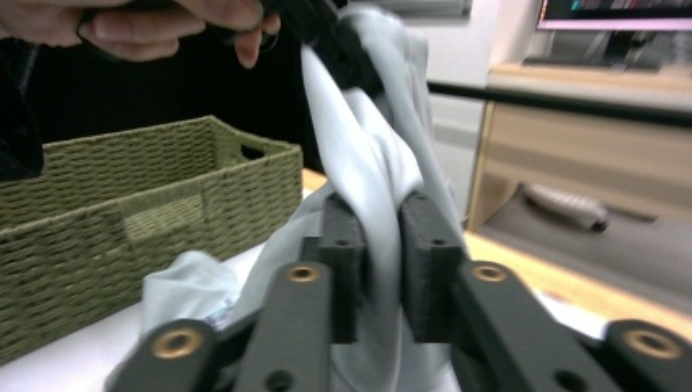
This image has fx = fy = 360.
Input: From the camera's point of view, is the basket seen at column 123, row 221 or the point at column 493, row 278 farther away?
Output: The basket seen at column 123, row 221.
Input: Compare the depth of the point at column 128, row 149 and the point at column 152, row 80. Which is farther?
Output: The point at column 152, row 80.
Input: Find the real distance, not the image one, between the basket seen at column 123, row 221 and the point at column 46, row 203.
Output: 26.2 cm.
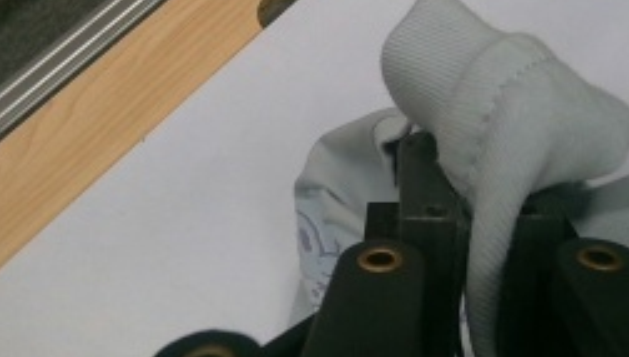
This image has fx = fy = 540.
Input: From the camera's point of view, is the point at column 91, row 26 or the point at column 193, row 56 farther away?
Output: The point at column 91, row 26.
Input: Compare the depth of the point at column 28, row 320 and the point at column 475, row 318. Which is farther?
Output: The point at column 28, row 320.
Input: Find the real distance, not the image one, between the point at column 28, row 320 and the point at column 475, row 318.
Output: 36.5 cm.
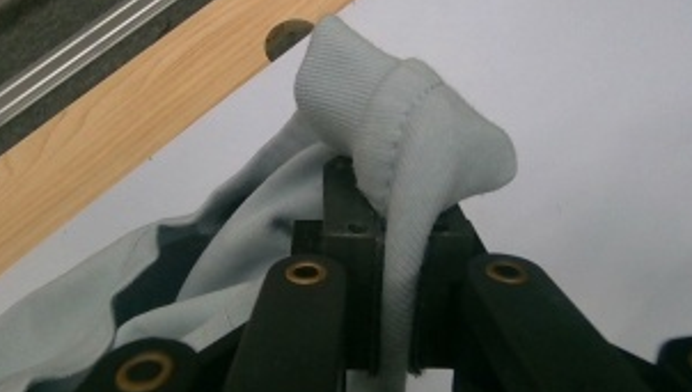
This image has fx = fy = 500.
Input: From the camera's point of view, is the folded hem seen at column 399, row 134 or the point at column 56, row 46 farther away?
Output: The point at column 56, row 46.
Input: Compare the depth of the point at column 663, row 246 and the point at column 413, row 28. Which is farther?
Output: The point at column 413, row 28.
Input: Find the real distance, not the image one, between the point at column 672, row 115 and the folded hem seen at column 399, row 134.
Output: 34.8 cm.
